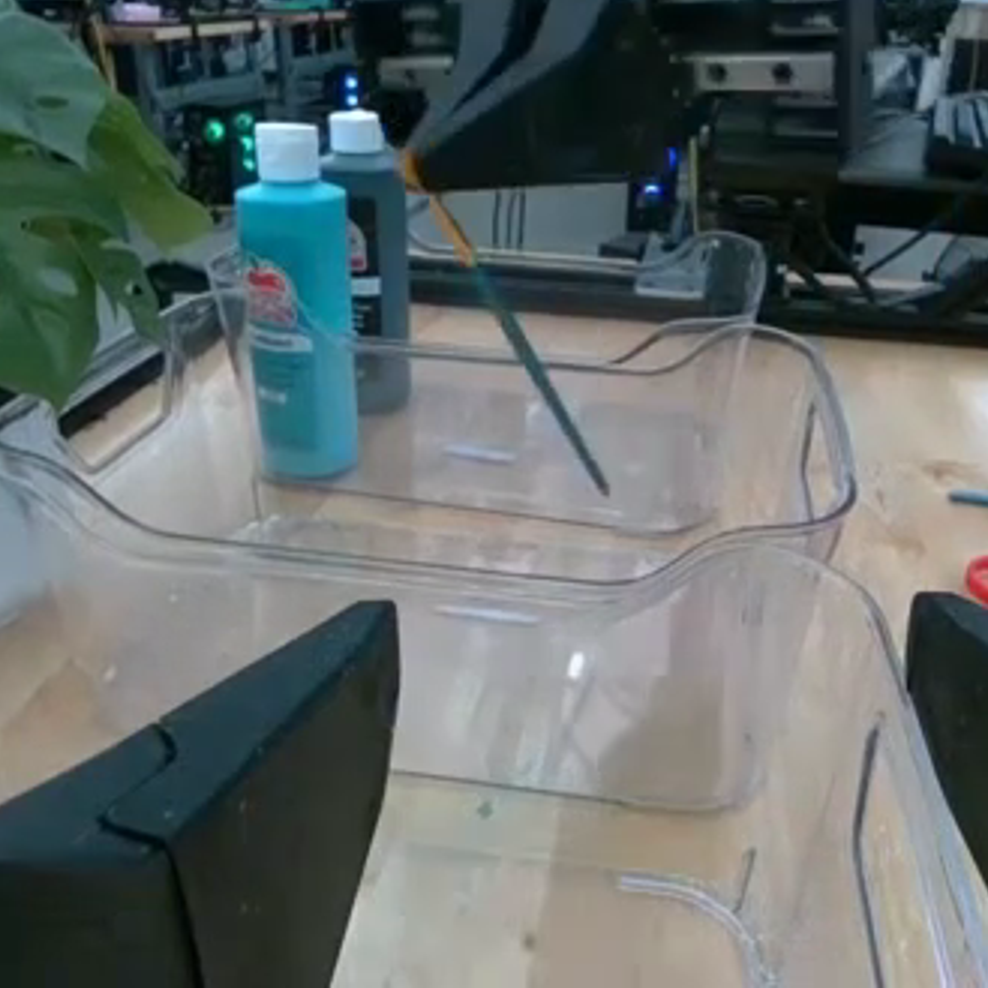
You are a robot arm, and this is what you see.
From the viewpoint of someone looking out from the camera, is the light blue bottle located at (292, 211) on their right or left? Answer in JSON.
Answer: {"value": "left"}
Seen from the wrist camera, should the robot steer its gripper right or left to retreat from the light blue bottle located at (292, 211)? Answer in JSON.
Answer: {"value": "right"}
